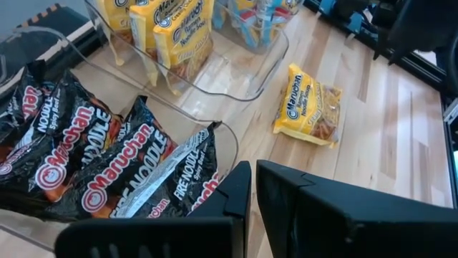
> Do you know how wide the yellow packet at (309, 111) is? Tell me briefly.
10.7 cm or so.
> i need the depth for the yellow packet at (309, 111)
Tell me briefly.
Roughly 41.2 cm.
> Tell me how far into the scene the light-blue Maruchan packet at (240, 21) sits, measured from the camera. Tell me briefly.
It's 44.6 cm away.
